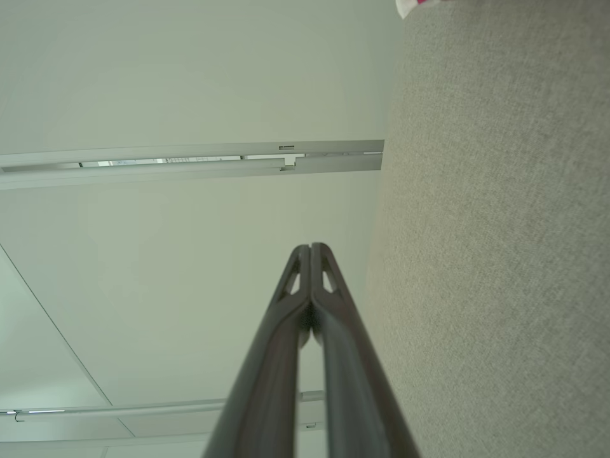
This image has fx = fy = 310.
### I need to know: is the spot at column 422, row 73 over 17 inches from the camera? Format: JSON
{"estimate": false}

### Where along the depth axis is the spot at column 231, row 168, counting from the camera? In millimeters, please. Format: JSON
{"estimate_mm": 719}

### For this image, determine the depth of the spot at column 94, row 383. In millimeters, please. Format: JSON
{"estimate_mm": 1106}

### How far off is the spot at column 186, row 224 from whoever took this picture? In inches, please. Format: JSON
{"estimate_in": 31.0}

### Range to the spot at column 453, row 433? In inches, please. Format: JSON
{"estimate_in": 9.3}

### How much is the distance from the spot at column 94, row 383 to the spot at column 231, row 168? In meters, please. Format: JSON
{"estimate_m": 0.993}

